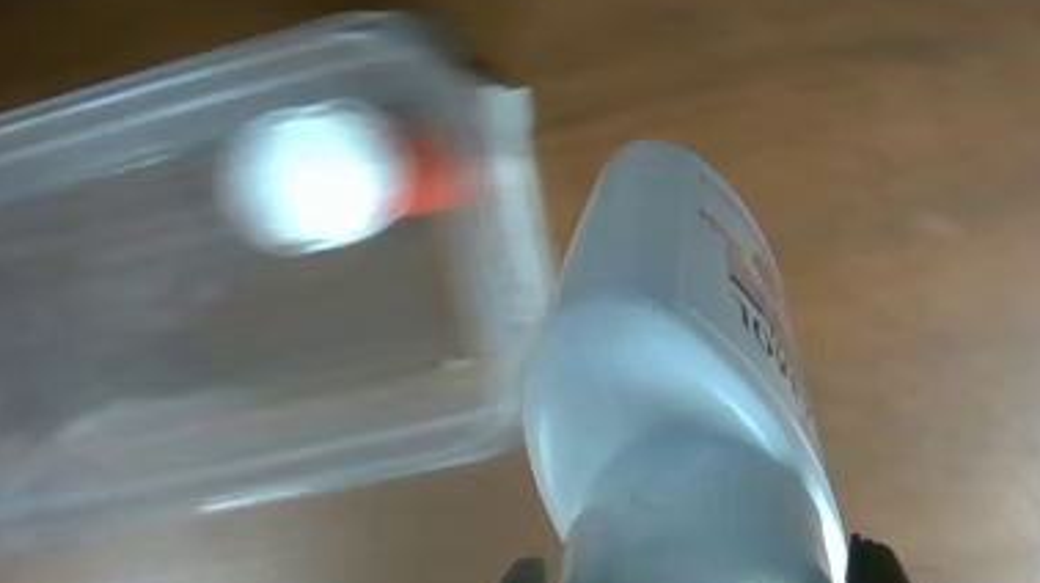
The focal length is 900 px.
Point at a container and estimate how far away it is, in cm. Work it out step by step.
Position in the image: (67, 361)
Opposite edges: (101, 87), (182, 511)
Span in pixels = sqrt((182 - 101)^2 + (511 - 87)^2) = 432 px
Actual span: about 18.8 cm
Distance = focal length * actual span / span in pixels = 900 * 18.8 / 432 = 39.2 cm
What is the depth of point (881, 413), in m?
0.345
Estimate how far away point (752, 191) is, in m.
0.338
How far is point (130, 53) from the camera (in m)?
0.367
